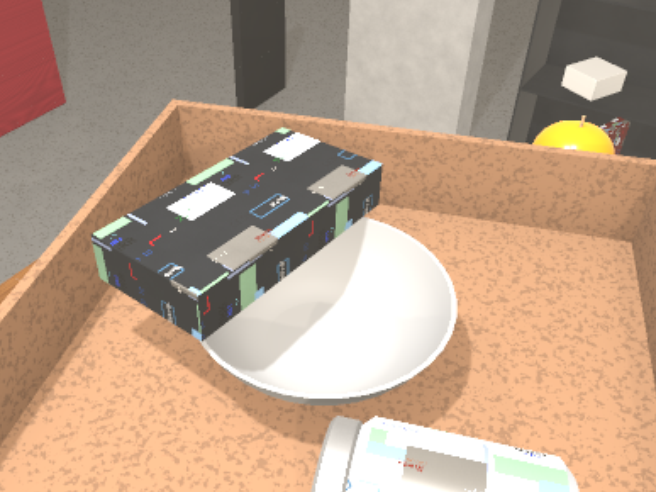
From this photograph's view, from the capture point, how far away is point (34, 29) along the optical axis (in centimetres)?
206.6

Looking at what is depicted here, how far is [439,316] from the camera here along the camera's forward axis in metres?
0.442

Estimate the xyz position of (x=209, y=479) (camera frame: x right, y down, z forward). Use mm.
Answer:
(-68, 135, 386)

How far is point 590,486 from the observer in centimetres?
39.5

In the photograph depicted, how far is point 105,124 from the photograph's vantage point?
2.170 metres

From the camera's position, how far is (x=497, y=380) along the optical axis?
1.480 ft

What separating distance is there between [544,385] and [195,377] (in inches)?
8.93

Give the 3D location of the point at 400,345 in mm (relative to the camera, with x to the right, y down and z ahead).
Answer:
(48, 66, 456)

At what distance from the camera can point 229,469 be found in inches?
15.43

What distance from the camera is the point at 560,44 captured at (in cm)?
190.6

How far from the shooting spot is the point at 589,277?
20.96 inches

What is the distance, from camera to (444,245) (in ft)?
1.828

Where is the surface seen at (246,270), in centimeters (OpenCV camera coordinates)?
(-4.8, 1.5, 39.9)
